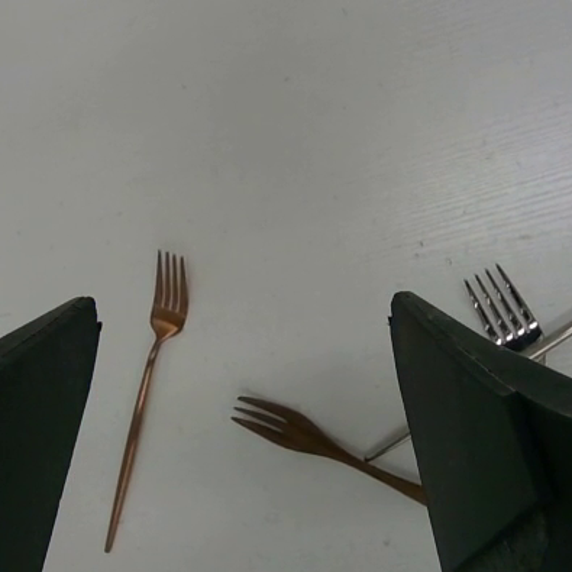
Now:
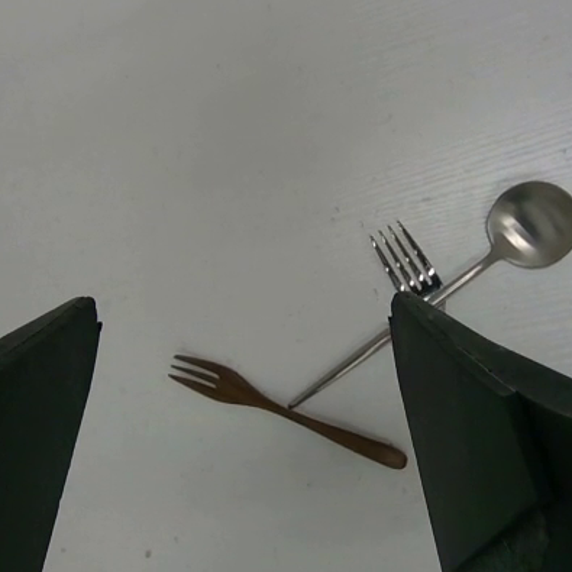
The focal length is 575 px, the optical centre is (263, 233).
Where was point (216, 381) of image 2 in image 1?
[284, 426]
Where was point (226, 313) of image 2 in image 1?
[295, 353]
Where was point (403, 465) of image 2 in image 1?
hidden
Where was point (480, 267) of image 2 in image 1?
out of view
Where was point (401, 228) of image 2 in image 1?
[500, 273]
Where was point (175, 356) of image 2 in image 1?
[239, 398]
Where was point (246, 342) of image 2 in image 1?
[318, 386]
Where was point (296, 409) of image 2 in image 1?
[372, 462]
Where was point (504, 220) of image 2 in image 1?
out of view
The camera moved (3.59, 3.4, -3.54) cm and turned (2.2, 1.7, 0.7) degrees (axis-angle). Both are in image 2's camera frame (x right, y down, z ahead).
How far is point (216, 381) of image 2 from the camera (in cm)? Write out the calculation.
Match in image 1: (284, 426)
Lens distortion: small
Without the rotation = (284, 426) rotated by (-2.2, -1.7, -0.7) degrees = (270, 451)
Disparity in y = 451 - 381 = 70 px
Pixels from centre = 451 - 233 = 218 px
Depth = (focal length * move down - pixels from centre * move ahead) / disparity = (575 * 3.4 - 218 * (-3.54)) / 70 = (1955 - (-771.72)) / 70 = 2726.72 / 70 = 39.0 cm
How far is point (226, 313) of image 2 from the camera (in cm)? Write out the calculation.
Match in image 1: (295, 353)
Lens distortion: small
Without the rotation = (295, 353) rotated by (-2.2, -1.7, -0.7) degrees = (280, 376)
Disparity in y = 376 - 313 = 63 px
Pixels from centre = 376 - 233 = 143 px
Depth = (focal length * move down - pixels from centre * move ahead) / disparity = (575 * 3.4 - 143 * (-3.54)) / 63 = (1955 - (-506.22)) / 63 = 2461.22 / 63 = 39.1 cm
